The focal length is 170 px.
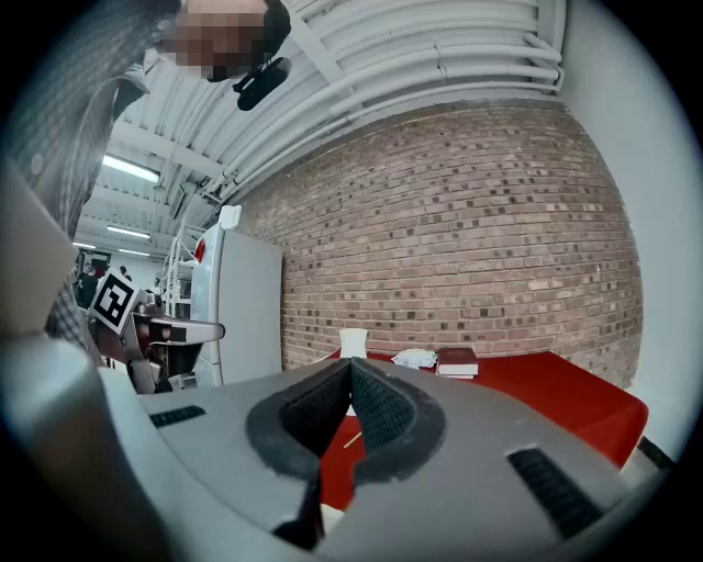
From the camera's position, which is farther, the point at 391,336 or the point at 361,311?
the point at 361,311

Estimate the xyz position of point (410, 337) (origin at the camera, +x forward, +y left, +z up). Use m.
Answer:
(0.849, -0.330, -0.320)

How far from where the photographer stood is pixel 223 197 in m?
1.926

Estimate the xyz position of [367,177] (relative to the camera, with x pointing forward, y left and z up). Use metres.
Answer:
(1.080, -0.126, 0.731)

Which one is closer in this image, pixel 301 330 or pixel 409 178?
pixel 409 178

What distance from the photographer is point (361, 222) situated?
3.488ft

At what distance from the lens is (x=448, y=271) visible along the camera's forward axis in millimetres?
791

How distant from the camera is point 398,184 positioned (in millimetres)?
967

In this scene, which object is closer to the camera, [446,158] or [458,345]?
[458,345]

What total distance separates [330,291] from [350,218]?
0.520 meters

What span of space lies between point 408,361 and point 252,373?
3.336 feet

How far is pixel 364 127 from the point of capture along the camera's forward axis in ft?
3.786

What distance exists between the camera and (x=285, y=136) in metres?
1.220

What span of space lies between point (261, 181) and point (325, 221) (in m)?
1.397

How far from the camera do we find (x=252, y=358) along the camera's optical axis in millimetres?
982

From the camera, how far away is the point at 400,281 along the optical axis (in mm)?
909

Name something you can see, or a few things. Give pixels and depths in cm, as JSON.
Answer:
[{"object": "white cabinet", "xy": [237, 307], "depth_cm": 93.5}, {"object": "vase", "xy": [353, 343], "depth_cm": 41.8}]

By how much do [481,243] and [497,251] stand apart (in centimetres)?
9.2
